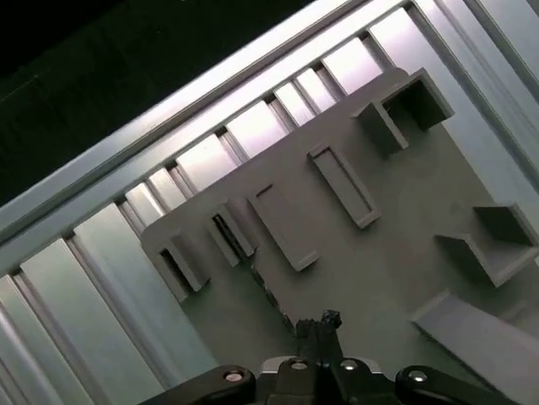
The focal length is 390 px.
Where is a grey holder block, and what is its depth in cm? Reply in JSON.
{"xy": [502, 246], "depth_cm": 24.2}
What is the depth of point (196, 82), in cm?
25.9
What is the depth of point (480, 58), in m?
0.27
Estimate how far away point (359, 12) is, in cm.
27.1
